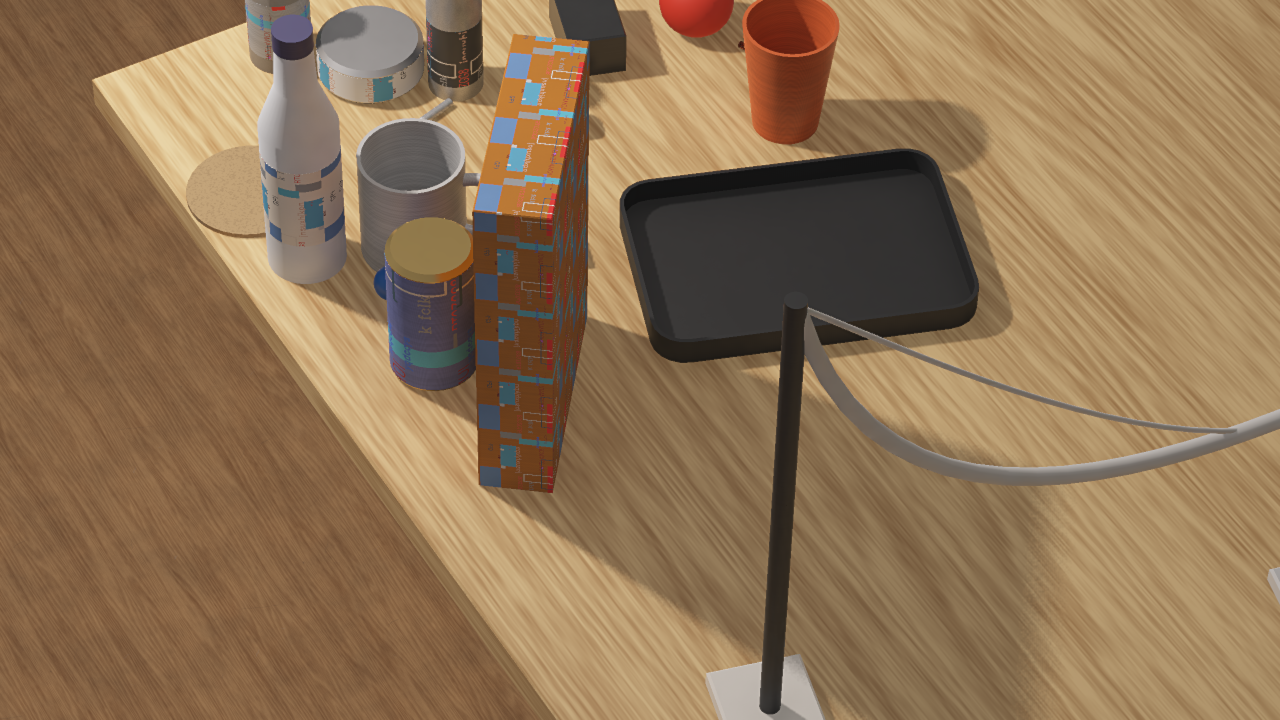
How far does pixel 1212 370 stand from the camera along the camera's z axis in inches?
112.32

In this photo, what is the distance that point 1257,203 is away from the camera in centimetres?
297.5

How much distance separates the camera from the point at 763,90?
2.971 metres

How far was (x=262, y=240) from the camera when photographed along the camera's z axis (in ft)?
9.614

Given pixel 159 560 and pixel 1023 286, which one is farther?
pixel 159 560

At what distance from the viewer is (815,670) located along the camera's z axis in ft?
8.705

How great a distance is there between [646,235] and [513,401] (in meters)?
0.288

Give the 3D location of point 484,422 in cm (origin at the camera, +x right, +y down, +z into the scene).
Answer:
(-11.0, 4.4, 271.4)

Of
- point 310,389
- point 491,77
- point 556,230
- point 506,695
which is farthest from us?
point 506,695

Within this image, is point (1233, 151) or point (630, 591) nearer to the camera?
point (630, 591)

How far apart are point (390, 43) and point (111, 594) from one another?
3.260ft

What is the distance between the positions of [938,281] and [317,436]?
4.008 ft

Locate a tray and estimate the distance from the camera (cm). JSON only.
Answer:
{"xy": [796, 236], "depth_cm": 293.8}

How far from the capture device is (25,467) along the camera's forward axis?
3.949 m

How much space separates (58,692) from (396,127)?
3.499ft

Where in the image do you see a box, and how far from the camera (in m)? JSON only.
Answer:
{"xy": [531, 261], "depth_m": 2.589}

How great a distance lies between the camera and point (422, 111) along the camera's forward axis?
3031mm

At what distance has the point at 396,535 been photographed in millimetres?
3894

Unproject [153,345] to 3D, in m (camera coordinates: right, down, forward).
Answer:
(-0.515, -0.015, 4.069)
